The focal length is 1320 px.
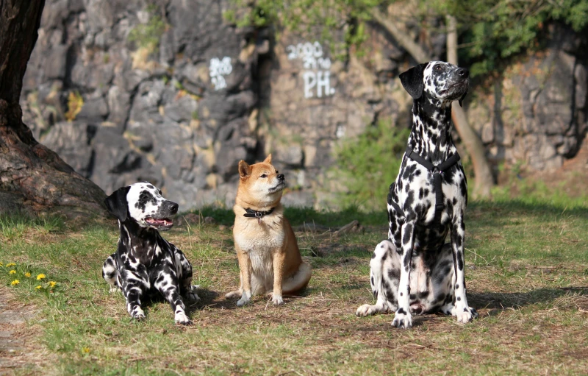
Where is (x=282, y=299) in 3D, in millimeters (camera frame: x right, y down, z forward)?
(-97, 941, 11195)

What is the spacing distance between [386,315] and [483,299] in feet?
4.28

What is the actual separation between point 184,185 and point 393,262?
27435mm

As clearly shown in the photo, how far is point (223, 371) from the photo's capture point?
7828 mm

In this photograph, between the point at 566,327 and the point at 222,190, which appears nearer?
the point at 566,327

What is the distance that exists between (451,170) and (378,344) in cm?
156

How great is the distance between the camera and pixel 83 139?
38.7 metres

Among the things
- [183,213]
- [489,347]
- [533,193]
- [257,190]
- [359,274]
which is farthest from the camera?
[533,193]

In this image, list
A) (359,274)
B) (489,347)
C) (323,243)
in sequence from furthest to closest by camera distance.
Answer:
1. (323,243)
2. (359,274)
3. (489,347)

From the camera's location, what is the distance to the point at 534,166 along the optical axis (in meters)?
34.6

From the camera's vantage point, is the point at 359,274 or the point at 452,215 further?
the point at 359,274

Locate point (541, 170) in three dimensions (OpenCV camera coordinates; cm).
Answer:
(646, -46, 3450)

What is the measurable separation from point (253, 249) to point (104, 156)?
27958 mm

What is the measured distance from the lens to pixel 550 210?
20.2 metres

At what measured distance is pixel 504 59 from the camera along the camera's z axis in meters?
34.4

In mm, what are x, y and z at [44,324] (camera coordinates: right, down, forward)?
(-1815, 989, 9602)

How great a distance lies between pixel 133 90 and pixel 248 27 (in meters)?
4.82

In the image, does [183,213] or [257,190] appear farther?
[183,213]

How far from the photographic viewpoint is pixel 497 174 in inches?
1373

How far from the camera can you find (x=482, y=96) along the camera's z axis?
3500 cm

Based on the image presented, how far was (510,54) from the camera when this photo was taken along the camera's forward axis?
1348 inches

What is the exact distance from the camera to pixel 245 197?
36.8 feet

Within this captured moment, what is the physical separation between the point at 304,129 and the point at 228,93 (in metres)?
2.29
